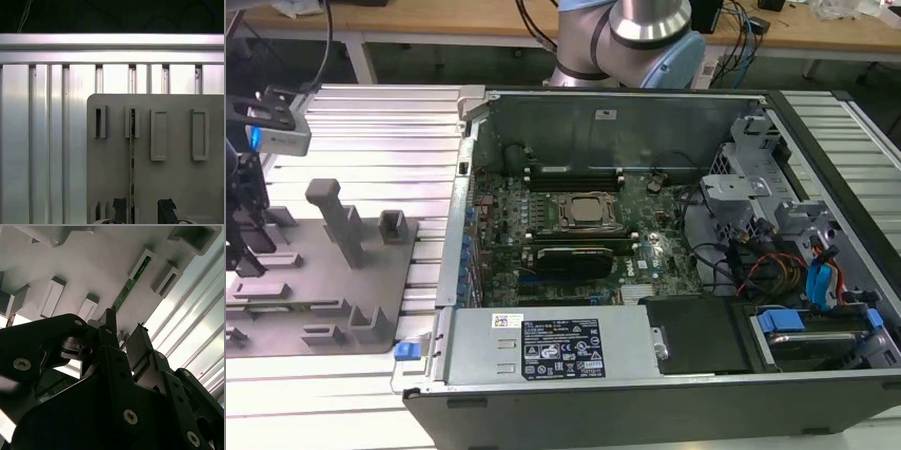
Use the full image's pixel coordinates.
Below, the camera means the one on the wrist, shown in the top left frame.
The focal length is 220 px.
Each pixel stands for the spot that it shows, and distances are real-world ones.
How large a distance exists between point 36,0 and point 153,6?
1.892 ft

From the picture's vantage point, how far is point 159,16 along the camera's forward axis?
42.82 inches

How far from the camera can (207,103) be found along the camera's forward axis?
0.818 feet

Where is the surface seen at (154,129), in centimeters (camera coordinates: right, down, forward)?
(4.8, 2.0, 24.3)

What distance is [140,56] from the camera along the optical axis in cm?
26.7

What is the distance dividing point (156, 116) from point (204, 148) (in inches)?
2.52

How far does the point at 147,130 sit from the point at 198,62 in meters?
0.102

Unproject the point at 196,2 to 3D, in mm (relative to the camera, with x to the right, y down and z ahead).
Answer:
(415, -539, 1078)

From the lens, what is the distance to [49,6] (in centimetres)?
113.8

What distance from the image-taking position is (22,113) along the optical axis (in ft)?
0.896

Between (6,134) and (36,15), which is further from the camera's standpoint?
(36,15)

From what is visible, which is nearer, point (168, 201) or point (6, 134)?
point (168, 201)

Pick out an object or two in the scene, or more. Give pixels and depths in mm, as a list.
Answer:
- grey fixture plate [180, 176]: 246 mm

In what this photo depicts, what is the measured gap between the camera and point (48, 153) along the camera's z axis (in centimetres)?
26.9

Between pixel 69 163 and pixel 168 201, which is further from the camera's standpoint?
pixel 69 163

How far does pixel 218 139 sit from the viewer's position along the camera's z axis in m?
0.246

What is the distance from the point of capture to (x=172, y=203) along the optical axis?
13.5 centimetres

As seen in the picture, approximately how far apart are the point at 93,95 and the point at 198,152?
0.443 ft
